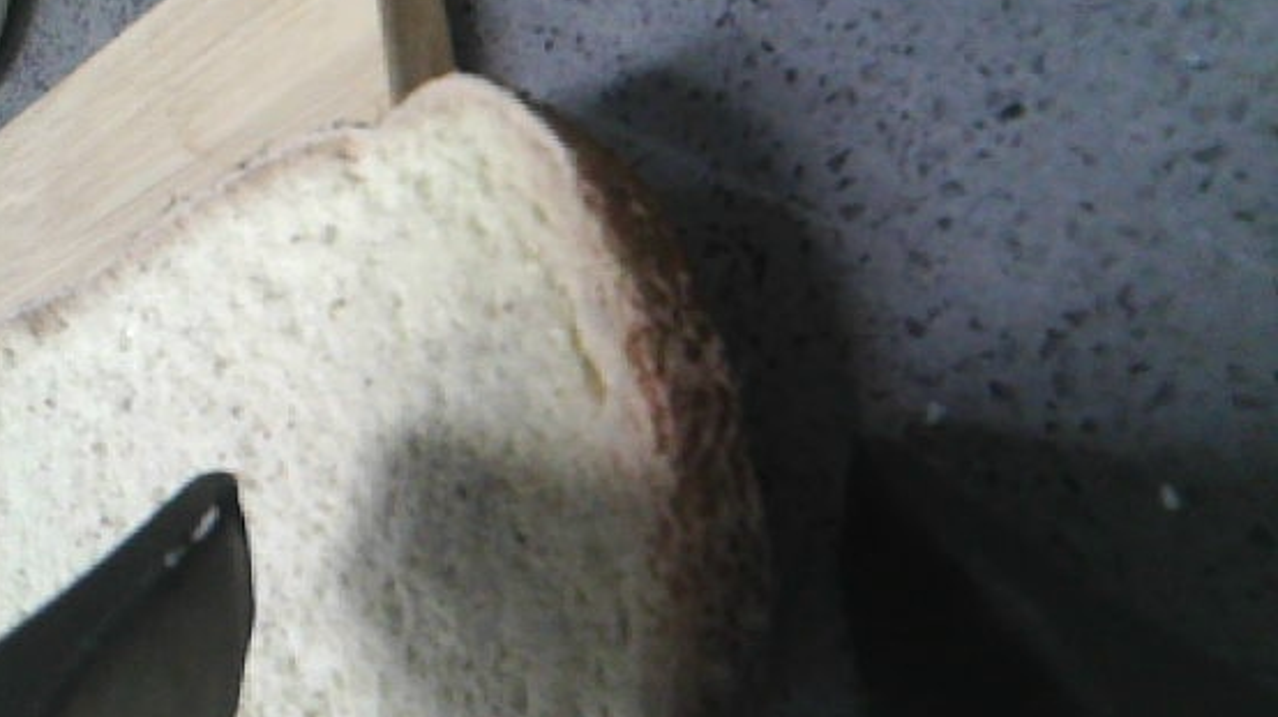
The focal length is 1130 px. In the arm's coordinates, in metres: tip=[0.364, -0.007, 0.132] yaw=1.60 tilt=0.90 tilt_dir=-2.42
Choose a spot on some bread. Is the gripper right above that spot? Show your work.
Bread: at (439, 344)
Where the gripper would land: (563, 543)
Error right in the image ~ -0.016 m
Error up in the image ~ 0.022 m
Image right, in the arm's axes = (cos(yaw), sin(yaw)) = (cos(1.60), sin(1.60)) = (-0.029, 1.000)
Image up, in the arm's axes = (-sin(yaw), cos(yaw)) = (-1.000, -0.029)
Move = error right * image right + error up * image up = -0.016 * (-0.029, 1.000) + 0.022 * (-1.000, -0.029) = (-0.022, -0.017) m
Goal = tip + move = (0.364, -0.007) + (-0.022, -0.017) = (0.342, -0.024) m
Distance to move = sqrt((-0.022)**2 + (-0.017)**2) = 0.028 m
Lined up (within 0.02 m)? 0.028 >= 0.02, so no
